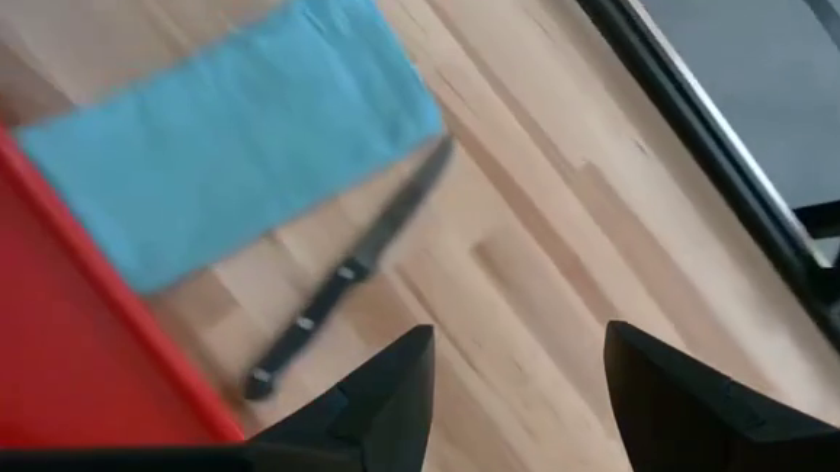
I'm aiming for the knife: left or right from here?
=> left
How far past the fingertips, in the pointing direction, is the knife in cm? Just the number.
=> 17.7
